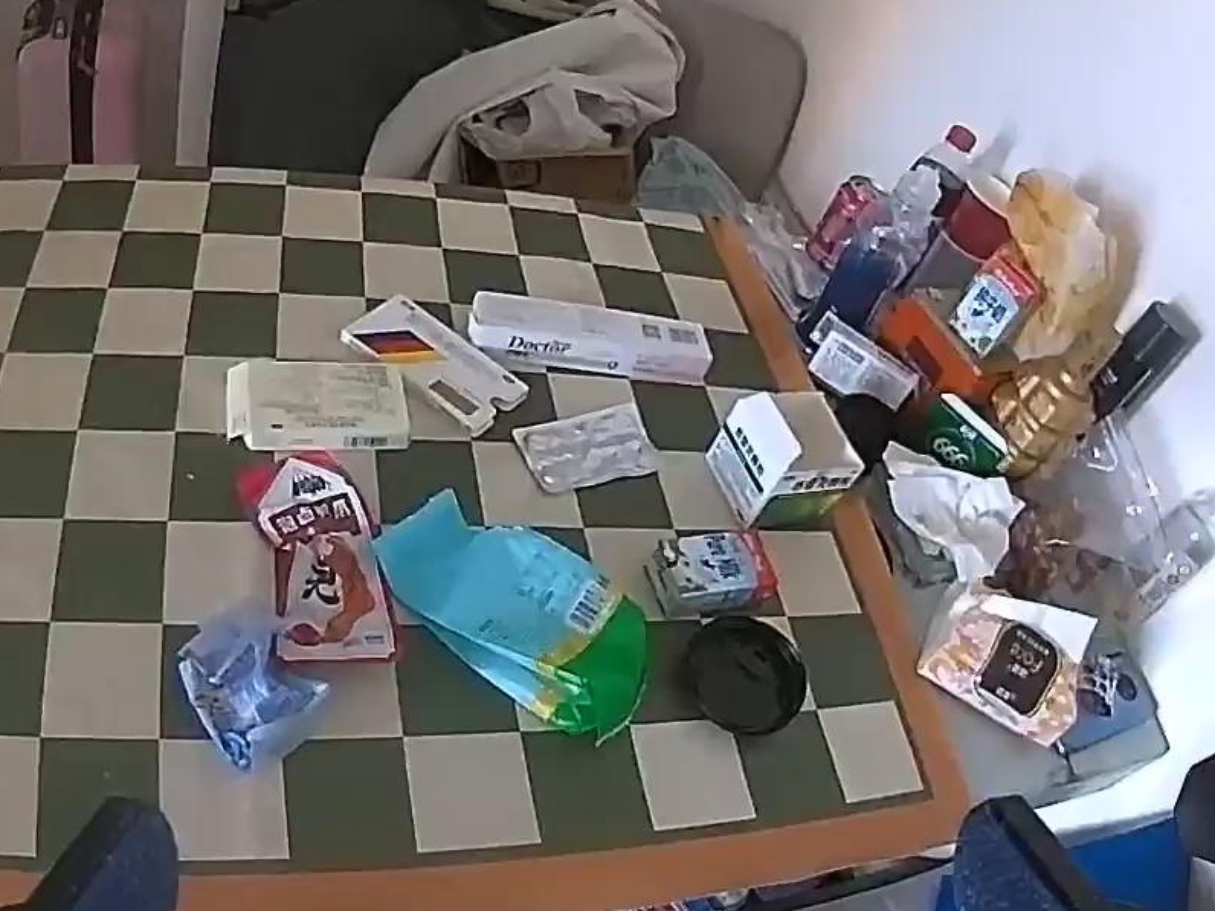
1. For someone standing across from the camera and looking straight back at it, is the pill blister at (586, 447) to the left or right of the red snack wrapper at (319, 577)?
left
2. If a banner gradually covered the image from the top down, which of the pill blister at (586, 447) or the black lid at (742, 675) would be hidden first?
the pill blister
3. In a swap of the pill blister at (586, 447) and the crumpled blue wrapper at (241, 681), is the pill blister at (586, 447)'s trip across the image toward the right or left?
left
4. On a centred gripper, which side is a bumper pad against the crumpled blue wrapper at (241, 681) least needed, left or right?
right
